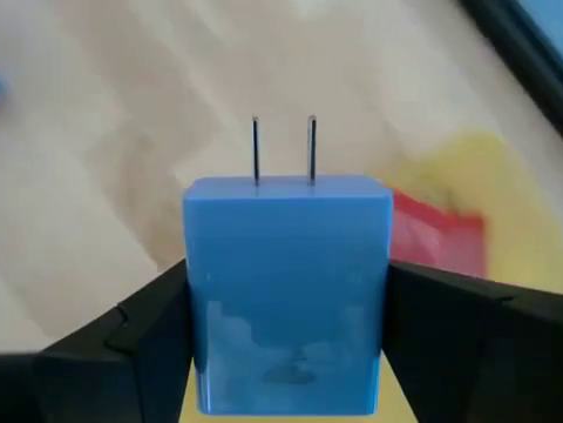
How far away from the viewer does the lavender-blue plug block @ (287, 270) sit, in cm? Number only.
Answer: 8.2
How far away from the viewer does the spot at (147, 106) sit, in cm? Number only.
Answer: 26.3
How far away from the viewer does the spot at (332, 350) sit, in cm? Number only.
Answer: 8.7
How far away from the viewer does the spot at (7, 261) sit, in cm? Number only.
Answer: 24.9
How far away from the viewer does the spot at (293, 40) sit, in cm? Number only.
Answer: 27.6
